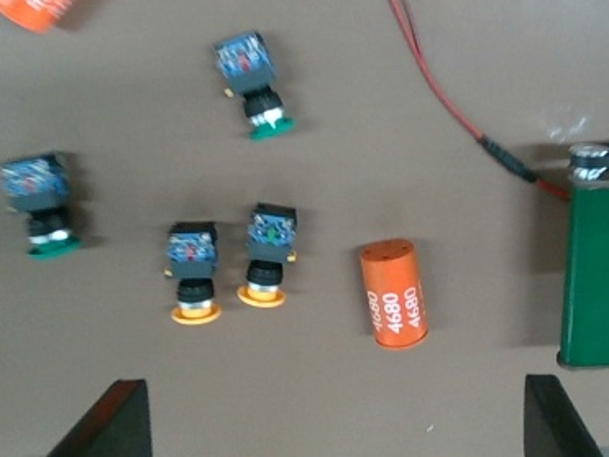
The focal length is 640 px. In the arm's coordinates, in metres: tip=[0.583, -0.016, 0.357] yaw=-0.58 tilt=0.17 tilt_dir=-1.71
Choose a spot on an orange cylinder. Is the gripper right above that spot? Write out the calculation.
Orange cylinder: at (396, 308)
Spot straight below the gripper: (334, 120)
Gap right in the picture ≈ 0.044 m
Gap up in the picture ≈ -0.146 m
Picture right, in the arm's axes = (cos(yaw), sin(yaw)) = (cos(-0.58), sin(-0.58)) = (0.836, -0.548)
Picture up, in the arm's axes = (-sin(yaw), cos(yaw)) = (0.548, 0.836)
Move = gap right × picture right + gap up × picture up = 0.044 × (0.836, -0.548) + (-0.146) × (0.548, 0.836) = (-0.043, -0.146) m
New position = tip + move = (0.583, -0.016) + (-0.043, -0.146) = (0.540, -0.162) m
Distance to move = √((-0.043)² + (-0.146)²) = 0.152 m
Lined up (within 0.02 m)? 0.152 ≥ 0.02, so no
